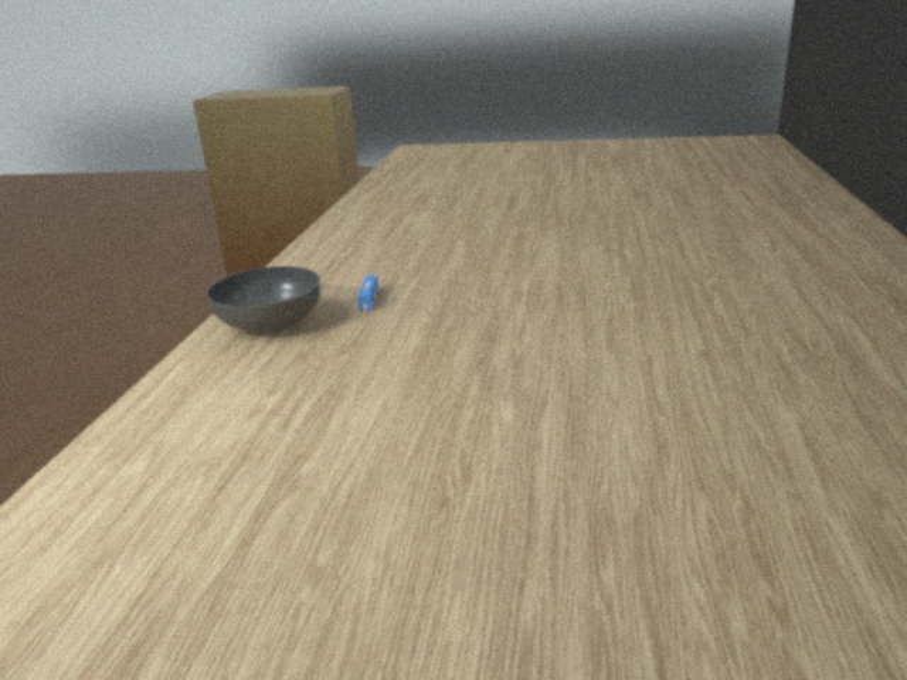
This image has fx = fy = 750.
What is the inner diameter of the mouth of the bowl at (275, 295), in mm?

121 millimeters

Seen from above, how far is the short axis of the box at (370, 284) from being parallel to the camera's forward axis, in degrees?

88 deg

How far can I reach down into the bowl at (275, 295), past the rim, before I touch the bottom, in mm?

42 millimeters

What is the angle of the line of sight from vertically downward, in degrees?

65 deg

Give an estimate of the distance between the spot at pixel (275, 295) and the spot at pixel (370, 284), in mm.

114 millimeters

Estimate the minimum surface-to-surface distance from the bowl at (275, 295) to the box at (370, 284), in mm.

42 millimeters

